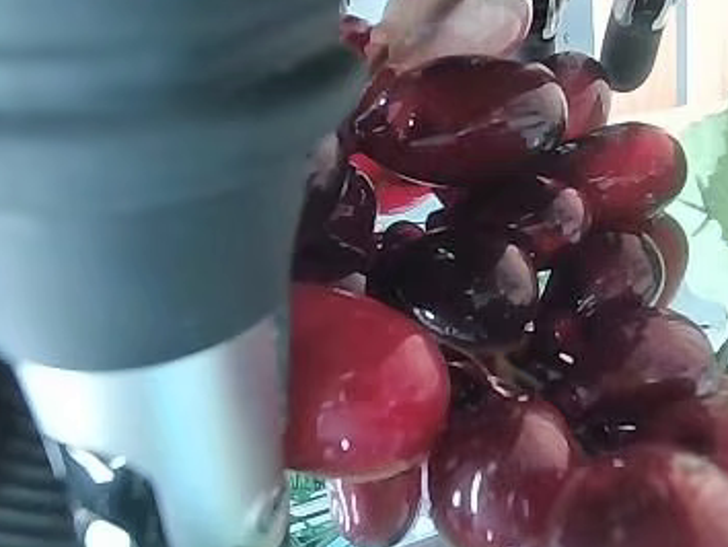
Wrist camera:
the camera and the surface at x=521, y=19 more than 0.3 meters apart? No
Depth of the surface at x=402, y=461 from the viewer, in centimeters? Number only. 8.8
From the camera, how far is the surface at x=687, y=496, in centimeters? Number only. 6.8
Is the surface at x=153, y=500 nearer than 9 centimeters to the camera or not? Yes
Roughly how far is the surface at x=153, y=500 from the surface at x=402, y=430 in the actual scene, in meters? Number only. 0.031
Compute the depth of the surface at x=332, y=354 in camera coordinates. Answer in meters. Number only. 0.086
